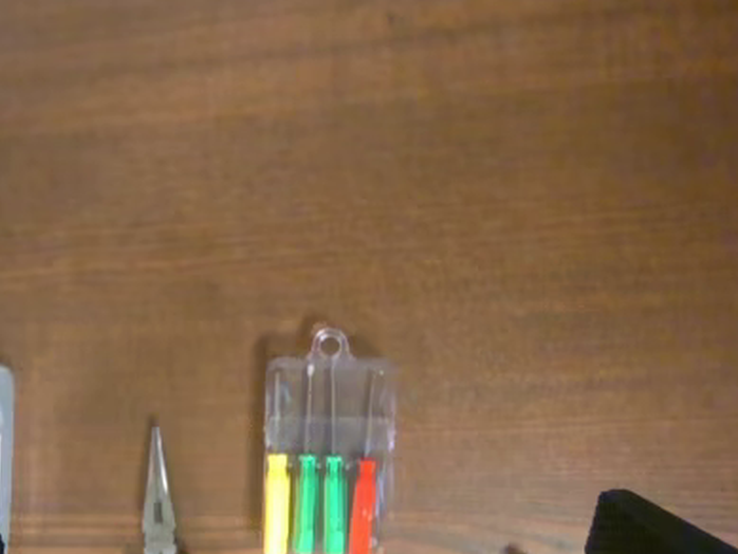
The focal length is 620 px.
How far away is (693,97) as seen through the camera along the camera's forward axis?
417mm

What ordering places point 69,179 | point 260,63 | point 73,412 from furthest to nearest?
1. point 260,63
2. point 69,179
3. point 73,412

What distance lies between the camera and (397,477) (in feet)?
1.161

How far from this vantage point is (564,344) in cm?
37.8

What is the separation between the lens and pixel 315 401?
35.7 cm

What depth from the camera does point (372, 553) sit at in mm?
344

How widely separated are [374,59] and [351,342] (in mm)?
184

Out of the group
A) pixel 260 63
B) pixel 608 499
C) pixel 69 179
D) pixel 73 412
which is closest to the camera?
pixel 608 499

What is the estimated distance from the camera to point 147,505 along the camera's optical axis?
0.330 m

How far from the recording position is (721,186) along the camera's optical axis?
406 mm

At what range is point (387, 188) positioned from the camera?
38.9 cm

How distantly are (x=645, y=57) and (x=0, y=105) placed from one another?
42.0cm

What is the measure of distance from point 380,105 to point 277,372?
182 mm

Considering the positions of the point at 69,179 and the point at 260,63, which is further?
the point at 260,63

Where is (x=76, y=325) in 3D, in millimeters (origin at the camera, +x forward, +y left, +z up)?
(356, 178, -29)

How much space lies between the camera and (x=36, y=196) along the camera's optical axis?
0.371 metres

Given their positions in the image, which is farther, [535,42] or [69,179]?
[535,42]

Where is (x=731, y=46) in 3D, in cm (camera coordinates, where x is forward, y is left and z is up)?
(42.7, -22.9, 14.7)

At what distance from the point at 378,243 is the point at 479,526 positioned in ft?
0.567

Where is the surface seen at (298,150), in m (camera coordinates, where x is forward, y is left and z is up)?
(0.390, 0.045, 0.080)

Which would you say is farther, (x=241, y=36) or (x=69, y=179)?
(x=241, y=36)

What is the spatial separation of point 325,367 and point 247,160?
13.9cm

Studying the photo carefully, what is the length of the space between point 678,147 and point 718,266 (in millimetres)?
78
